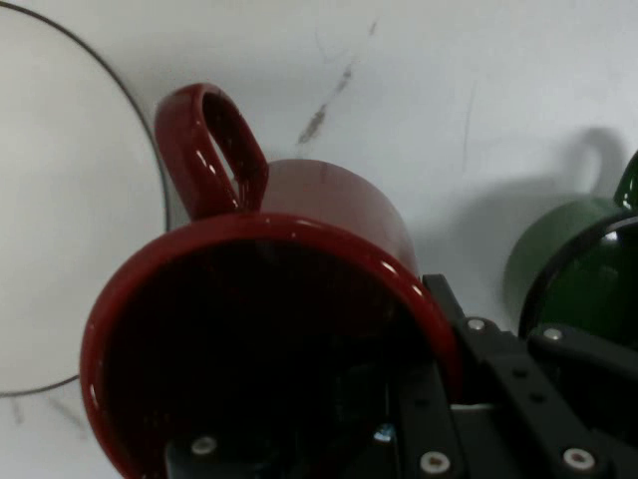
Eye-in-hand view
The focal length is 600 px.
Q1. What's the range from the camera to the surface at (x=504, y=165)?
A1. 27.5 centimetres

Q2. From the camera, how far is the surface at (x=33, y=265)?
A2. 29.8 centimetres

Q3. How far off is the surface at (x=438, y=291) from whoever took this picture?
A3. 17.4 centimetres

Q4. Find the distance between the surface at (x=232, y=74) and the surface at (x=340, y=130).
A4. 5.7 centimetres

